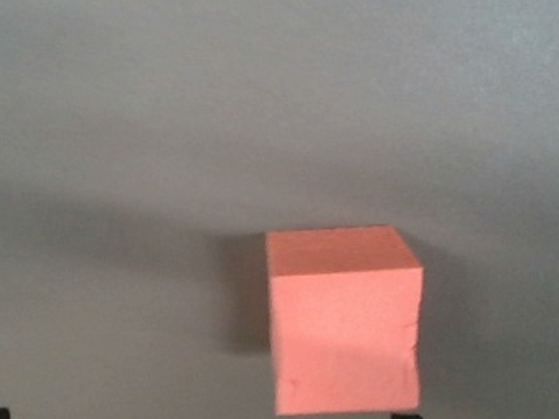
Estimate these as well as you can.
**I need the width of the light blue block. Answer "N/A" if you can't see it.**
N/A

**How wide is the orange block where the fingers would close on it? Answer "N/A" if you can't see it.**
5.6 cm

